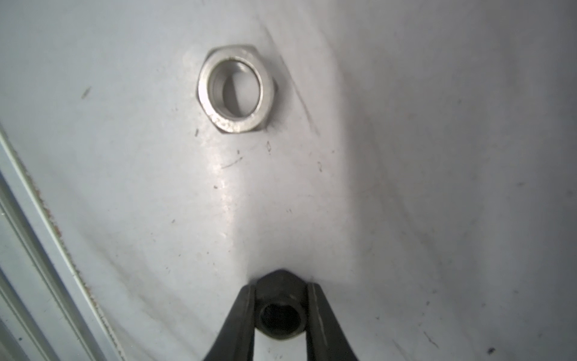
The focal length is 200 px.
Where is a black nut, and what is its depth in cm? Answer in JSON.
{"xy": [281, 310], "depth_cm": 9.1}
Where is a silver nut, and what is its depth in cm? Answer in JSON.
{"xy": [229, 59], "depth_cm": 6.2}
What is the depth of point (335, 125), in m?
0.075
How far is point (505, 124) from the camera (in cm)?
7.2
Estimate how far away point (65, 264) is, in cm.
9.8
